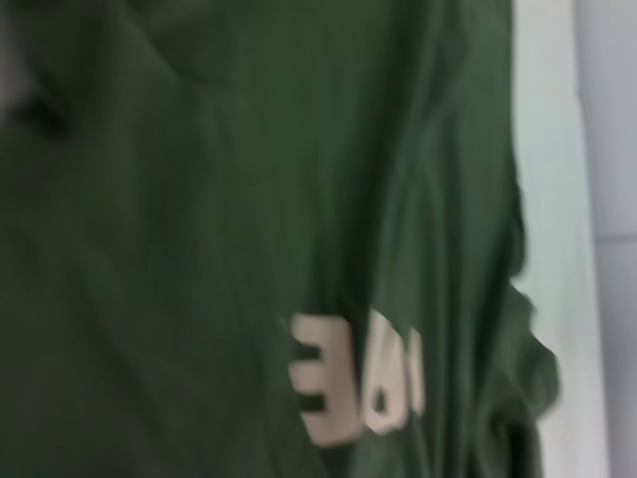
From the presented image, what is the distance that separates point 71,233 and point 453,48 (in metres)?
0.326

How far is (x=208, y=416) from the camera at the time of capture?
20.1cm

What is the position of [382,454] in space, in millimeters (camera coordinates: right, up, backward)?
(33, -98, -284)

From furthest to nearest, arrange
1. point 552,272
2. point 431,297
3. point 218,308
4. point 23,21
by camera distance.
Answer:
point 552,272 → point 431,297 → point 218,308 → point 23,21

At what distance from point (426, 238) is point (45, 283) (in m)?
0.240

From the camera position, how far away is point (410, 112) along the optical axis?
1.085 feet

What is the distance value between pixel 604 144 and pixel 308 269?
0.700 metres

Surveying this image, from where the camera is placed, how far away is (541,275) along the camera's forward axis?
55.4 cm

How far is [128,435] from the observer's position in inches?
6.90

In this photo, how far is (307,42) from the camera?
27.8 cm

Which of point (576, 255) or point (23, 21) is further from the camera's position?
point (576, 255)

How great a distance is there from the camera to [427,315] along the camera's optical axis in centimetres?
34.6

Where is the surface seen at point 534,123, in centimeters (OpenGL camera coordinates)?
(21.6, 11.6, -59.1)

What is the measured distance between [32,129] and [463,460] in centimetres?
29.9

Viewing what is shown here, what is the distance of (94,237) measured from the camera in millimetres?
165

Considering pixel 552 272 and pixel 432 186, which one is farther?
pixel 552 272

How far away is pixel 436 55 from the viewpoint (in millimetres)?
375

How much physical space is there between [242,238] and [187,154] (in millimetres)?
41

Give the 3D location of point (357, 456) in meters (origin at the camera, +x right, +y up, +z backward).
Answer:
(0.020, -0.090, -0.258)

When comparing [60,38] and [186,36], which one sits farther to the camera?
[186,36]

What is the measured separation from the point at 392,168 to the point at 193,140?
5.40 inches

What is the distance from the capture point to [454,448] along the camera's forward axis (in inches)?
13.96

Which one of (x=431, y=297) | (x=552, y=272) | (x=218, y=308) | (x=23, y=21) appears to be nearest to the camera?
(x=23, y=21)
